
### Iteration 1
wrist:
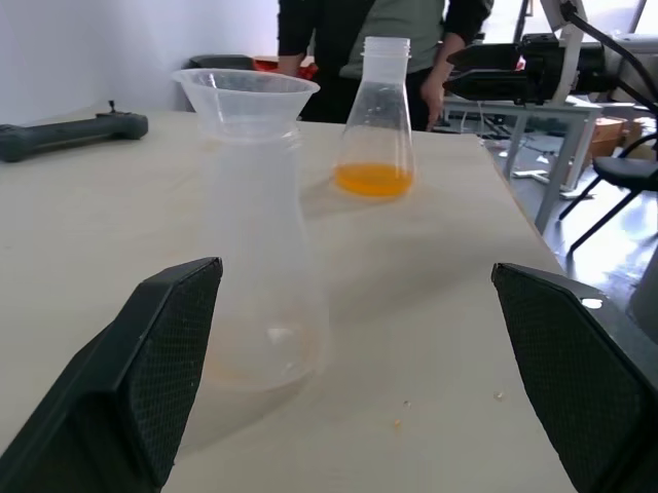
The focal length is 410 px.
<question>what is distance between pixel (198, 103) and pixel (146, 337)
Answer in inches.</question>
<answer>4.3</answer>
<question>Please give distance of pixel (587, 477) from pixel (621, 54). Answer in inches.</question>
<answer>14.5</answer>

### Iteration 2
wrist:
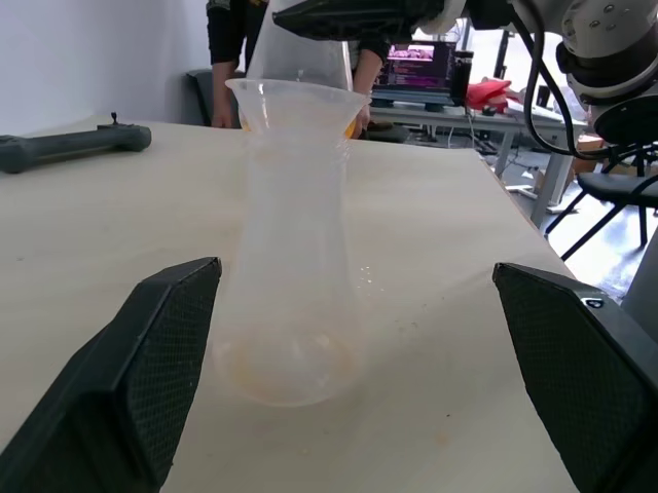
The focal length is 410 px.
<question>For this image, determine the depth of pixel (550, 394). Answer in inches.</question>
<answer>3.1</answer>
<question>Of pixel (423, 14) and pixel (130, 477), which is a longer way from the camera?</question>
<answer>pixel (423, 14)</answer>
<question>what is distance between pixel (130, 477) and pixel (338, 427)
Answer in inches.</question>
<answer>5.6</answer>
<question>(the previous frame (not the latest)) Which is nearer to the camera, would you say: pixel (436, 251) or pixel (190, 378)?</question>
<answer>pixel (190, 378)</answer>
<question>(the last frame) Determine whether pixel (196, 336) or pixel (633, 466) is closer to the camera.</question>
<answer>pixel (633, 466)</answer>
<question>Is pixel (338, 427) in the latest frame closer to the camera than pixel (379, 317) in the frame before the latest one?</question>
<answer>Yes.</answer>
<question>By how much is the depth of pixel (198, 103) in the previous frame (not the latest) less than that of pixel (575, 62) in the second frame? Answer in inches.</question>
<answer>5.5</answer>
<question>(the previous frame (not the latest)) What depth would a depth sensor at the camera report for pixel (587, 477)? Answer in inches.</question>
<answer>2.6</answer>
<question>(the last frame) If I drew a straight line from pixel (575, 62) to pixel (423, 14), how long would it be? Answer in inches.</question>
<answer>5.3</answer>
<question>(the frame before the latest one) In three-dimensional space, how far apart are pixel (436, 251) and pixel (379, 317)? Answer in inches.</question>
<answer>4.7</answer>
